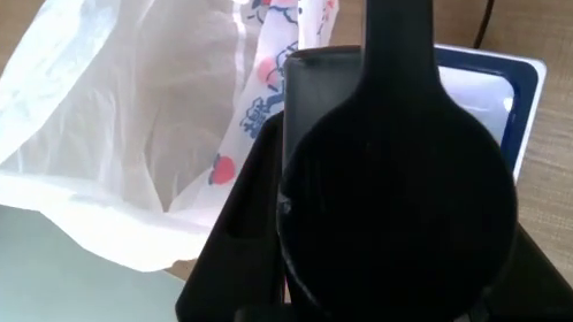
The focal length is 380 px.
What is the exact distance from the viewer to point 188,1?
1.269ft

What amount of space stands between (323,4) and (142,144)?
0.24 meters

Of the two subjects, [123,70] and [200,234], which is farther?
[123,70]

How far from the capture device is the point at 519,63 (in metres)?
0.22

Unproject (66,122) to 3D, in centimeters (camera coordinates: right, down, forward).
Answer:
(-19.1, -3.4, 33.9)

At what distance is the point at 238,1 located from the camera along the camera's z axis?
355 mm

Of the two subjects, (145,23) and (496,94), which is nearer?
(496,94)

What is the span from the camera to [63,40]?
26.0 cm

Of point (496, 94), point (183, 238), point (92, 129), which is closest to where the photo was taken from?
point (496, 94)

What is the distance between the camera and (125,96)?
0.39 m

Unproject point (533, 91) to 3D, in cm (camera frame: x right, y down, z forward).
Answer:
(15.0, -4.2, 21.2)

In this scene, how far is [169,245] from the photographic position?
28.4cm

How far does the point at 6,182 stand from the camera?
0.29 metres

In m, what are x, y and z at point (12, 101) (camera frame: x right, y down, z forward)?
(-0.190, -0.042, 0.272)

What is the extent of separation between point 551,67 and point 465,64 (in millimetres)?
99

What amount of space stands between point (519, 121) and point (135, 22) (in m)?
0.34

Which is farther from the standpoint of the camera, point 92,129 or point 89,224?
point 92,129

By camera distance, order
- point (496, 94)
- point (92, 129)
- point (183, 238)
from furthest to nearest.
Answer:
point (92, 129) > point (183, 238) > point (496, 94)

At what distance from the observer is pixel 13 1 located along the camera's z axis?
0.56 metres

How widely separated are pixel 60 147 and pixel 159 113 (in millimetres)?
98

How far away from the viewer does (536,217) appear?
0.26m

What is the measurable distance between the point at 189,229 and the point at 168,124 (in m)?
0.15

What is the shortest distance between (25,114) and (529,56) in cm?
37.9
